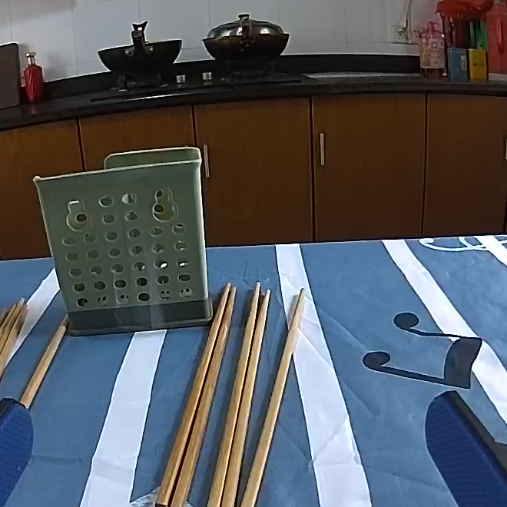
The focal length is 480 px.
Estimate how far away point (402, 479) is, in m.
0.233
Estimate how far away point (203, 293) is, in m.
0.400
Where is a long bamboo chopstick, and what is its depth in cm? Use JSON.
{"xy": [297, 310], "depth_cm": 41.2}
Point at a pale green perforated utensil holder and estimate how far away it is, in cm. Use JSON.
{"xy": [126, 231], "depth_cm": 36.7}
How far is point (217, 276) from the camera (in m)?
0.491
